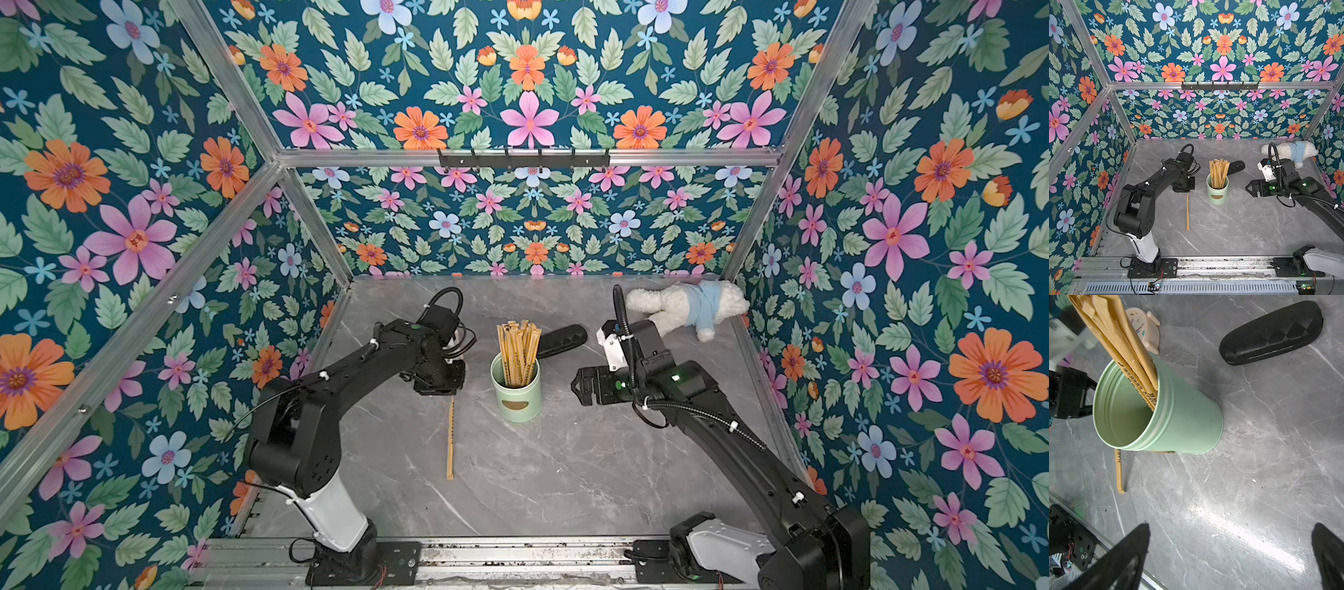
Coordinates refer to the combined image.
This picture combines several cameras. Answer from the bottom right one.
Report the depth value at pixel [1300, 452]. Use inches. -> 9.0 in.
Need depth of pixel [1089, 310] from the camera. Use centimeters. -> 13.9 cm.
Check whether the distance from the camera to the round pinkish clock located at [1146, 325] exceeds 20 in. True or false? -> False.
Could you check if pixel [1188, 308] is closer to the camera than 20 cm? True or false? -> False.
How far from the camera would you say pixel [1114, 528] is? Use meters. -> 0.412 m.
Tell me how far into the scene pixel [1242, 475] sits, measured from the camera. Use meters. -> 0.271 m.
